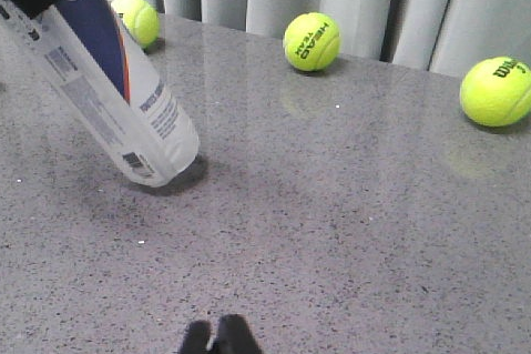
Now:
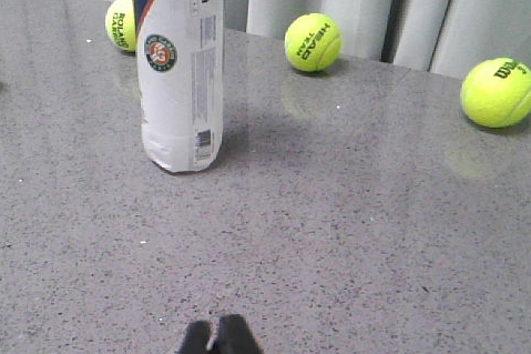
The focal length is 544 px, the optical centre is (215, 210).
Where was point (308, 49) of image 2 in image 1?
[307, 48]
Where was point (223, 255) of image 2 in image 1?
[222, 255]
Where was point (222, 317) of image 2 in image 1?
[221, 317]
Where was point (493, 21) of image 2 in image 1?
[493, 20]
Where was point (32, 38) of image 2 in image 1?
hidden
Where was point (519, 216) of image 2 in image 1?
[518, 216]
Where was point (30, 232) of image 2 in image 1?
[28, 232]
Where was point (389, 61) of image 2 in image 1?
[388, 60]
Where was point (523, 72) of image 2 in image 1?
[523, 71]
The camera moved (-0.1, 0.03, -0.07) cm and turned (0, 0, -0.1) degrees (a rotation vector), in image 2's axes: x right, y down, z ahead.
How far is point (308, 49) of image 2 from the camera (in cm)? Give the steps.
Same point in image 1: (307, 48)
Lens distortion: small
With the camera's turn undone = (307, 48) rotated by (0, 0, 0.1) degrees = (307, 48)
Disparity in x = 307 - 308 = -1 px, too small to triangulate
Depth ≈ 62.8 cm
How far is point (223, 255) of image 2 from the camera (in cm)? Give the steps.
Same point in image 1: (222, 255)
Lens distortion: small
With the camera's turn undone = (222, 255) rotated by (0, 0, 0.1) degrees = (222, 255)
Disparity in x = 222 - 223 = -1 px, too small to triangulate
Depth ≈ 41.8 cm
